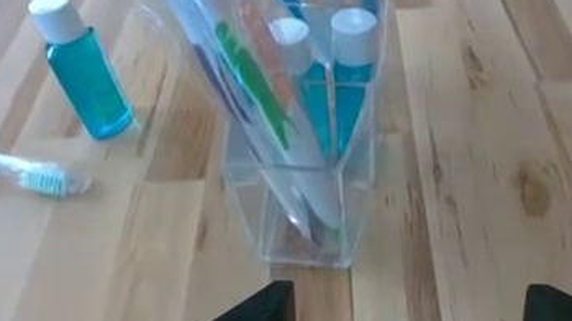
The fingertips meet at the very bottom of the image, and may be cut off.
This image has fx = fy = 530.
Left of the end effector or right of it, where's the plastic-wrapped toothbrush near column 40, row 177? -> left
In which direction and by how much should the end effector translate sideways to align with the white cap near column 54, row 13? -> left by 0.181 m
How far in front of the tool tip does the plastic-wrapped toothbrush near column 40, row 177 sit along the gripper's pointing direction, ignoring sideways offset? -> 0.210 m
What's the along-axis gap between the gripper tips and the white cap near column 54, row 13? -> 0.213 m
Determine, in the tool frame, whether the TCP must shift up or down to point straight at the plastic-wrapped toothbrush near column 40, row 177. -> down
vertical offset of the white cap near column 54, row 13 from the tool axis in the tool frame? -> up by 0.065 m
